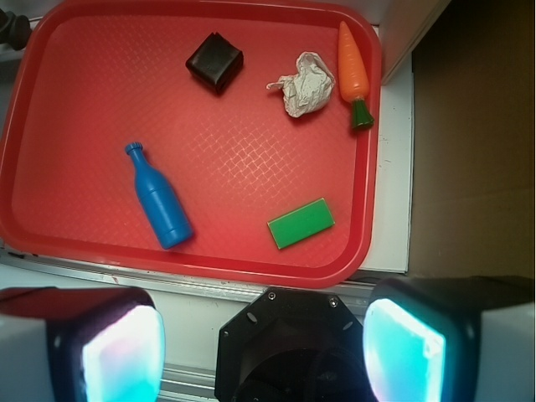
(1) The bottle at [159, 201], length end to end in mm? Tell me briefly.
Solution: Probably 112 mm.
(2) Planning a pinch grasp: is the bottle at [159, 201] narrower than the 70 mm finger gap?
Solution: yes
